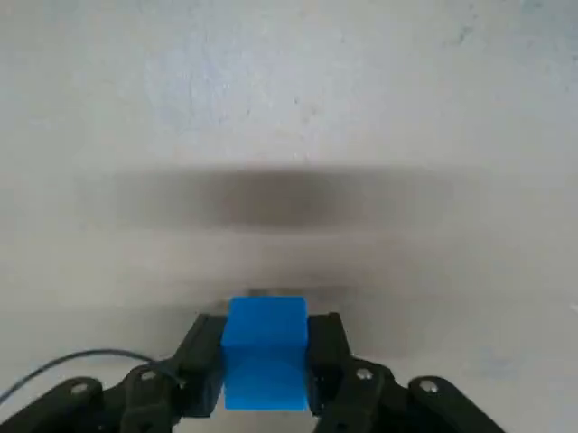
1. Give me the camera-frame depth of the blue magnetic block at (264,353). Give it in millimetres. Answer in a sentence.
The distance between the lens and the blue magnetic block at (264,353) is 124 millimetres.
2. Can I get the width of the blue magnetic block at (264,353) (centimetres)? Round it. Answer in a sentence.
The width of the blue magnetic block at (264,353) is 3 centimetres.
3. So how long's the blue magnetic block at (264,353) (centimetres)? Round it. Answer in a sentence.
The length of the blue magnetic block at (264,353) is about 4 centimetres.
